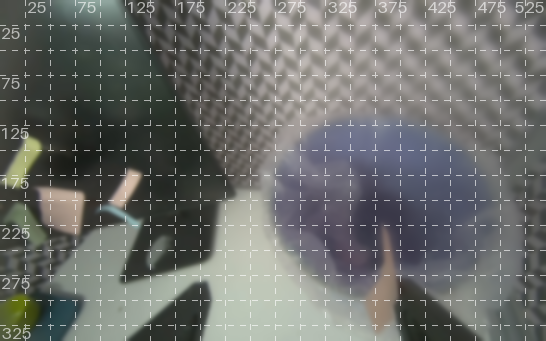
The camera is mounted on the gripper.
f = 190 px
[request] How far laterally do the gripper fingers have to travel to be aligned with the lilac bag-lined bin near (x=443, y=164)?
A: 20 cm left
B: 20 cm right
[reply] B: 20 cm right
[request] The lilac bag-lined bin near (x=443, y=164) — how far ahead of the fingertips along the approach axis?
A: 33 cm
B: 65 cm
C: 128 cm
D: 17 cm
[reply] D: 17 cm
